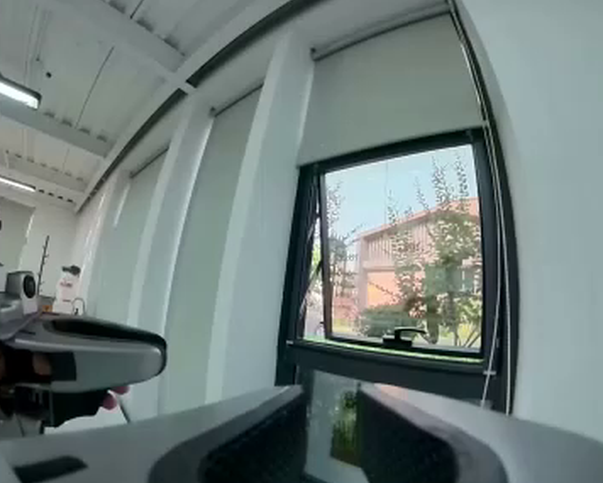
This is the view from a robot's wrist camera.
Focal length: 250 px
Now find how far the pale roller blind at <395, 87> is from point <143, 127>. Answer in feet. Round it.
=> 8
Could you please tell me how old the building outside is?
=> The photo can't show that.
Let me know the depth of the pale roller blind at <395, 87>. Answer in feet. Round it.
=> 3
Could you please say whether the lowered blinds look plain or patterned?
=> They look plain.
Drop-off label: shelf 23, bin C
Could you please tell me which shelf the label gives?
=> The label gives shelf 23.
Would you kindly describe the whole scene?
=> This is an indoor view of a white room with tall windows, most of them covered by pale blinds. One dark-framed window is partly uncovered, showing greenery and an orange-toned building outside. Grey and black gripper parts fill the bottom of the view, with another grey and black device at the left.
